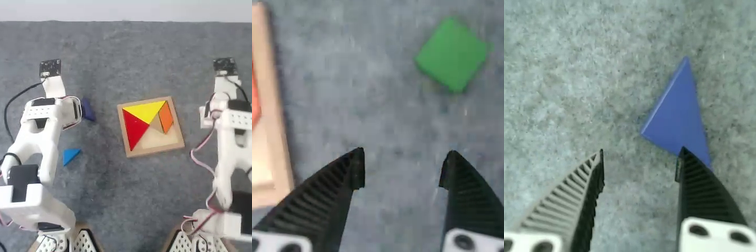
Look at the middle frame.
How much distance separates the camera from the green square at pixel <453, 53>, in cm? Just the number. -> 16.0
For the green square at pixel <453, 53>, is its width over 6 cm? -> Nope.
